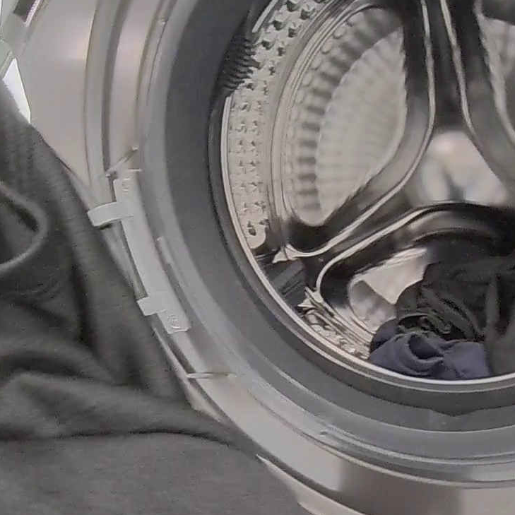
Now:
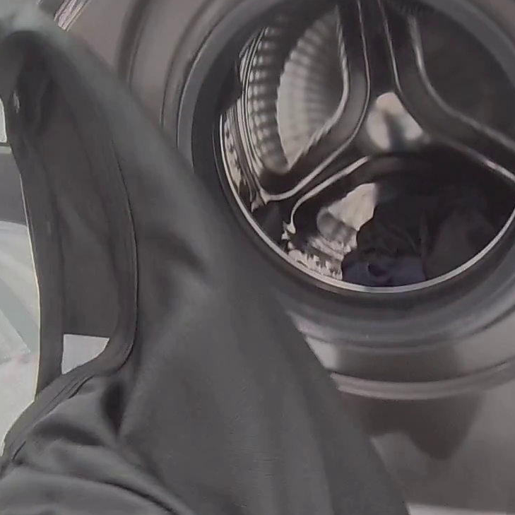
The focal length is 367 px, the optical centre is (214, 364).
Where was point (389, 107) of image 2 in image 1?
[451, 155]
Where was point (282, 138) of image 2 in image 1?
[320, 178]
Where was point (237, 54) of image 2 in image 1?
[249, 16]
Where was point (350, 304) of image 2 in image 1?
[372, 396]
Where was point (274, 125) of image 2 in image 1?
[313, 161]
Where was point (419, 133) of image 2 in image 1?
[489, 188]
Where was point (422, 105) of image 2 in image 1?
[495, 146]
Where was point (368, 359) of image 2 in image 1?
[387, 486]
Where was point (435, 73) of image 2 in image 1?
[512, 100]
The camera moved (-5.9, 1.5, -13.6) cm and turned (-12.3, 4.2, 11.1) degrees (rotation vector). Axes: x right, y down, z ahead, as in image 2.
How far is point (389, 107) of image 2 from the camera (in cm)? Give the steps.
Same point in image 1: (451, 155)
Lens distortion: too large to triangulate
Estimated depth ≈ 39.4 cm
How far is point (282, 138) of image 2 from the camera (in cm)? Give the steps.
Same point in image 1: (320, 178)
Lens distortion: too large to triangulate
Estimated depth ≈ 52.9 cm
